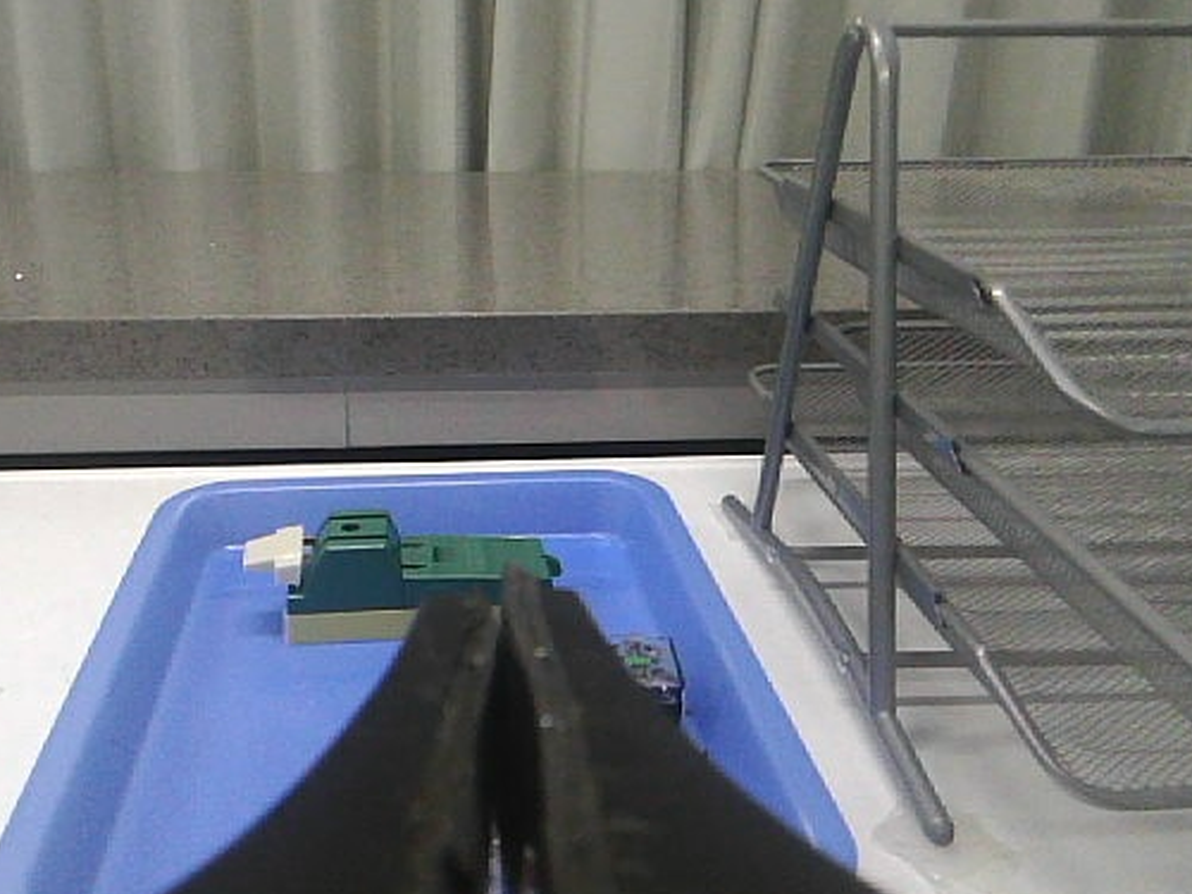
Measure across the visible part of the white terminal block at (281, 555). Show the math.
Real size ≈ 2.8 cm
Opposite edges: (244, 555), (303, 555)
Size in pixels = 303 − 244 = 59 px
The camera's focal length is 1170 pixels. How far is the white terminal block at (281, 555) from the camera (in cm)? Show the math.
Depth = focal length × real size ÷ size in pixels = 1170 × 2.8 ÷ 59 = 55.5 cm
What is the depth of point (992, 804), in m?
0.43
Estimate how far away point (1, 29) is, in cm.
123.6
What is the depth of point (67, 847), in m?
0.38
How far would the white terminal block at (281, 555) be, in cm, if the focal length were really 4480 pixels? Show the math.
Depth = focal length × real size ÷ size in pixels = 4480 × 2.8 ÷ 59 = 212.6 cm
